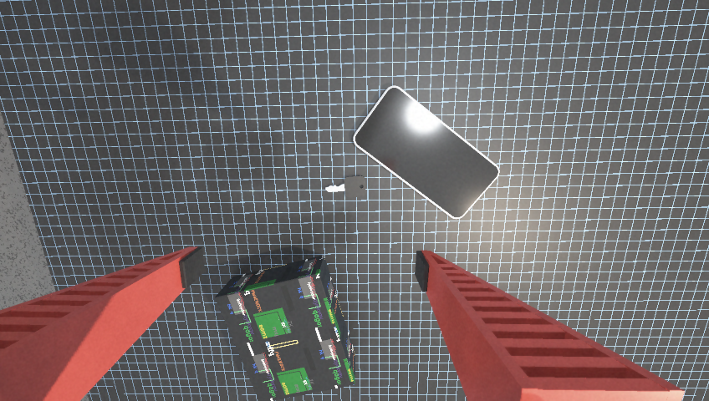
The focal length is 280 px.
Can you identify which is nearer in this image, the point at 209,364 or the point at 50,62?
the point at 50,62

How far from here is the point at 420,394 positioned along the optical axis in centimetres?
37.1

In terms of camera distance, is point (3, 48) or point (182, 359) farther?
point (182, 359)

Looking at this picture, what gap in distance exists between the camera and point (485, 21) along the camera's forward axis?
0.871ft

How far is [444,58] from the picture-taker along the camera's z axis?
0.898ft

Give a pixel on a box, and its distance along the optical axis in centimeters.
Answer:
(289, 329), 29.9 centimeters

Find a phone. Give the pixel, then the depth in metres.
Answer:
[425,153], 0.288 metres

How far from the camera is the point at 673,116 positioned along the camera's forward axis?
0.925 ft

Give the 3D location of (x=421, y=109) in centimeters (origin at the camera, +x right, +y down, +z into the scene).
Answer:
(6.6, -9.0, 27.8)

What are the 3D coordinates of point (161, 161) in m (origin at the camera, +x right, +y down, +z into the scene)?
(-0.207, -0.042, 0.304)

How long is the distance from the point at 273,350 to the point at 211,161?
0.215 metres

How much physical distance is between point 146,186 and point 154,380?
26.5cm

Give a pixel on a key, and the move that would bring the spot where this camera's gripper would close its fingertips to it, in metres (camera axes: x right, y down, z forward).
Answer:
[350, 186], offset (0.019, -0.046, 0.159)

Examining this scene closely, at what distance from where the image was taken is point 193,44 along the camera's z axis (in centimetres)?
27.6

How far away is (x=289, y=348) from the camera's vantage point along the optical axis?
30.5 cm

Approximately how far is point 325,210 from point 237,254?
4.58 inches

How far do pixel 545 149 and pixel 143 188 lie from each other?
433 millimetres

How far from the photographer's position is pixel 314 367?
310 mm

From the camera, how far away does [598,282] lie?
1.074ft

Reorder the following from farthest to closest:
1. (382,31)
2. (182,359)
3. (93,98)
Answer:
(182,359) → (93,98) → (382,31)
